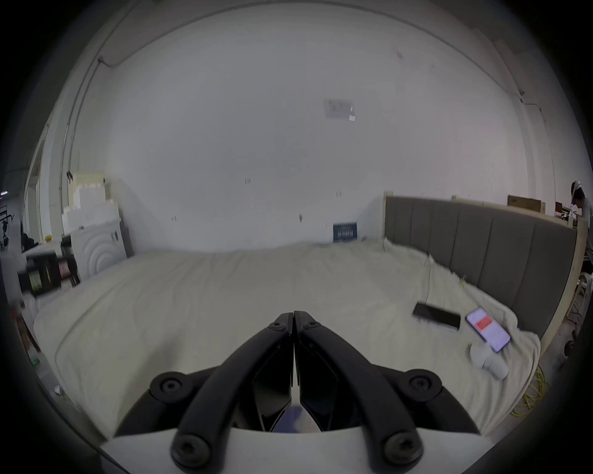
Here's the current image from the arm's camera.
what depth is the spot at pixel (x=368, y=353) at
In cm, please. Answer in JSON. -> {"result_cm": 31.1}
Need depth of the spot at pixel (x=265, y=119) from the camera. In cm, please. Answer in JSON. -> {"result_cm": 102.1}
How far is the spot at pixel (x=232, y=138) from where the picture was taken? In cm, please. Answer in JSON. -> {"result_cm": 104.2}
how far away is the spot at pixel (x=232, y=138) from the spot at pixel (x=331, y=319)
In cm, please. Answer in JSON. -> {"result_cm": 121.9}
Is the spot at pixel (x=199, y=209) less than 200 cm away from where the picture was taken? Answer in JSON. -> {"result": true}
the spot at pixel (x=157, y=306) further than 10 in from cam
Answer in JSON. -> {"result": true}
